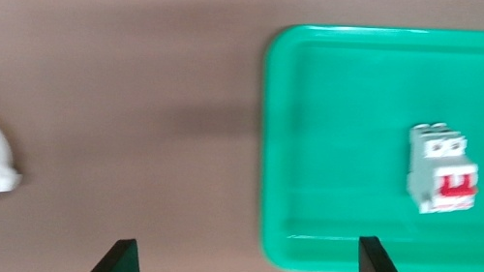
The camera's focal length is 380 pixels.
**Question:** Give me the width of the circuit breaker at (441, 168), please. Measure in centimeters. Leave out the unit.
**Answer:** 6.6

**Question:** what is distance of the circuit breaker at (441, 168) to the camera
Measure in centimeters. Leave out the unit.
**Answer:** 32.9

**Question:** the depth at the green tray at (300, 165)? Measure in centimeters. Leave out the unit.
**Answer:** 39.8

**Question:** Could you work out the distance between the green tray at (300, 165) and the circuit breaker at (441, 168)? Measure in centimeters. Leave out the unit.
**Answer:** 13.8

